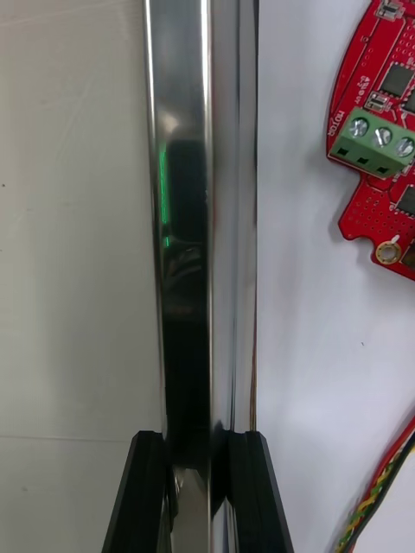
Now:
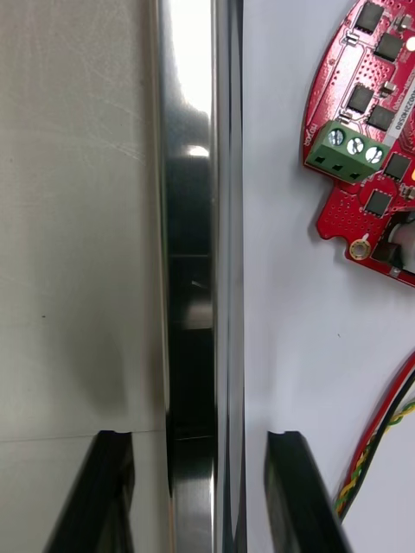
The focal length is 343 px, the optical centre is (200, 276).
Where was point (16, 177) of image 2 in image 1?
out of view
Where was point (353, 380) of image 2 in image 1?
out of view
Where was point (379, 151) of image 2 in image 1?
moved
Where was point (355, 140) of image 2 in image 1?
moved
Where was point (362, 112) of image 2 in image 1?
moved
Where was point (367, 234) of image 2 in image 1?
moved
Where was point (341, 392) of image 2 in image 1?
out of view
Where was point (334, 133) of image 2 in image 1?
moved
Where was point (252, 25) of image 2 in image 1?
out of view
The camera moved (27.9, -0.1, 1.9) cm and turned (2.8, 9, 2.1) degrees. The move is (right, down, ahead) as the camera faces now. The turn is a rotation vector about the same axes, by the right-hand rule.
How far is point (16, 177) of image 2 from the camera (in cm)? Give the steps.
Match in image 1: out of view, so can't triangulate
Depth ≈ 9.4 cm
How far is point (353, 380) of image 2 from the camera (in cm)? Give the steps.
Match in image 1: out of view, so can't triangulate
Depth ≈ 12.3 cm
